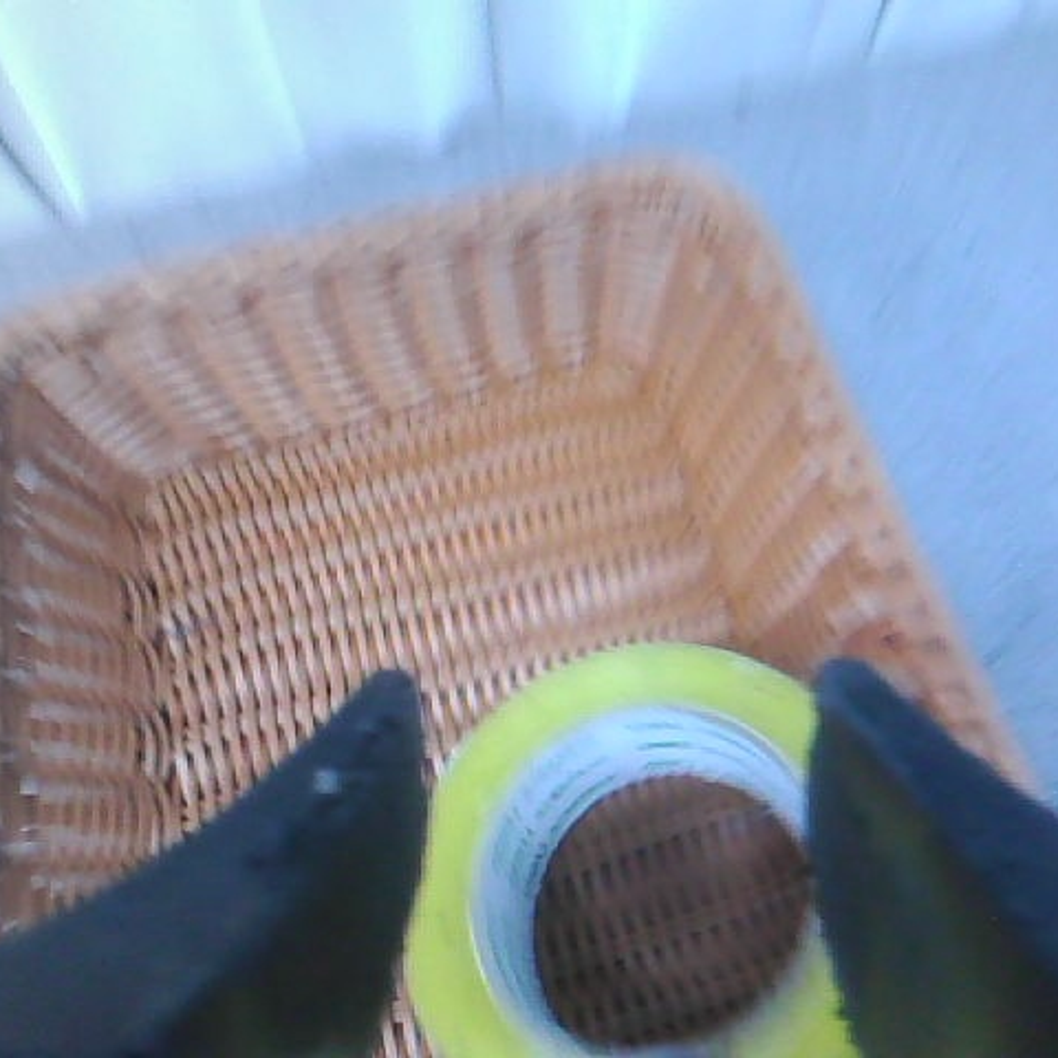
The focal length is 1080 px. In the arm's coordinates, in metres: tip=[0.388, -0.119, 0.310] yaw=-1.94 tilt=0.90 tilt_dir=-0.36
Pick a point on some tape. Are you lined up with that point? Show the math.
Tape: pixel (627, 871)
Going straight down, the gripper lands at: (592, 992)
Gap right in the picture ~ 0.008 m
Gap up in the picture ~ 0.028 m
Picture right, in the arm's axes = (cos(yaw), sin(yaw)) = (cos(-1.94), sin(-1.94)) = (-0.361, -0.933)
Picture up, in the arm's axes = (-sin(yaw), cos(yaw)) = (0.933, -0.361)
Move = gap right * picture right + gap up * picture up = 0.008 * (-0.361, -0.933) + 0.028 * (0.933, -0.361) = (0.023, -0.018) m
Target = tip + move = (0.388, -0.119) + (0.023, -0.018) = (0.411, -0.137) m
Length of the move = sqrt(0.023**2 + (-0.018)**2) = 0.029 m
Lined up (within 0.02 m)? 0.029 >= 0.02, so no
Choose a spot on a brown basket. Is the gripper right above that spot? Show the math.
Brown basket: pixel (437, 483)
Going straight down, the gripper lands at: (592, 992)
Gap right in the picture ~ -0.053 m
Gap up in the picture ~ 0.147 m
Picture right, in the arm's axes = (cos(yaw), sin(yaw)) = (cos(-1.94), sin(-1.94)) = (-0.361, -0.933)
Picture up, in the arm's axes = (-sin(yaw), cos(yaw)) = (0.933, -0.361)
Move = gap right * picture right + gap up * picture up = -0.053 * (-0.361, -0.933) + 0.147 * (0.933, -0.361) = (0.156, -0.004) m
Target = tip + move = (0.388, -0.119) + (0.156, -0.004) = (0.544, -0.123) m
Length of the move = sqrt(0.156**2 + (-0.004)**2) = 0.156 m
Lined up (within 0.02 m)? 0.156 >= 0.02, so no
